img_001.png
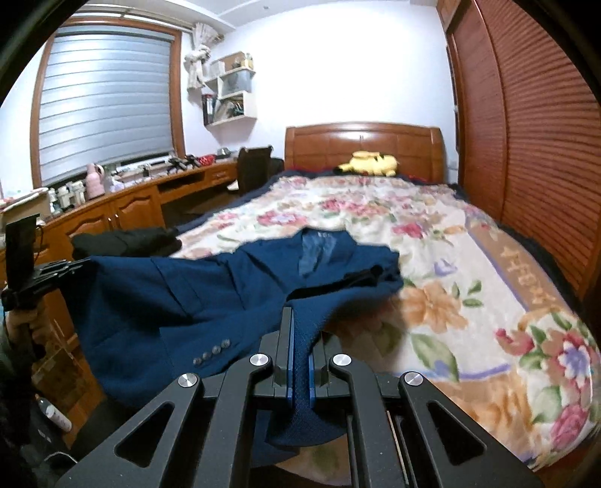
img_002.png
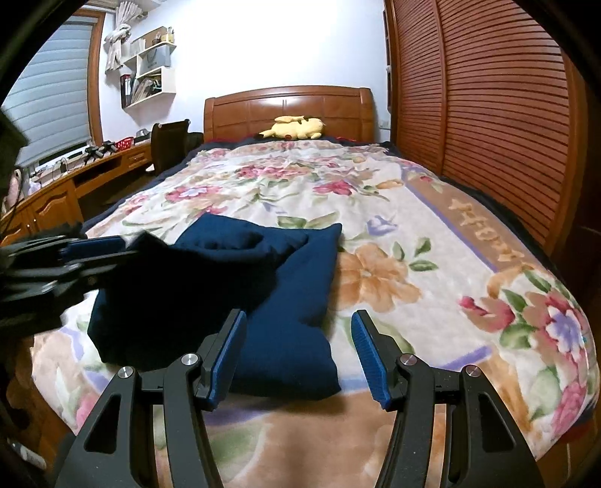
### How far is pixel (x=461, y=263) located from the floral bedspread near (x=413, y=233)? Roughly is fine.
0.1 meters

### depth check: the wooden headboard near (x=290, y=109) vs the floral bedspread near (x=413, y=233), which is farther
the wooden headboard

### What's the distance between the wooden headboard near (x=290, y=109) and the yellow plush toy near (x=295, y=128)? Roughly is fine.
0.3 meters

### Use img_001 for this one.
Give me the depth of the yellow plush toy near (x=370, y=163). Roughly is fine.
1.7 meters

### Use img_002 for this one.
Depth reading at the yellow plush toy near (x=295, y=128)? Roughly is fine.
1.5 meters

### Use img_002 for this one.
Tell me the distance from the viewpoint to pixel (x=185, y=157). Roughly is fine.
1.5 meters

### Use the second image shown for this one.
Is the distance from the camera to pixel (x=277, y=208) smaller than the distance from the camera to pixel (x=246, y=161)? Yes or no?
yes

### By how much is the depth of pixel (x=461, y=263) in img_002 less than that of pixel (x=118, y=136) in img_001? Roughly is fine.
1.0 meters

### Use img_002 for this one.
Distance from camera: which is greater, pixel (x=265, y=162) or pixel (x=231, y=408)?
pixel (x=265, y=162)

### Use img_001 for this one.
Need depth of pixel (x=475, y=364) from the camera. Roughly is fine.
0.2 meters

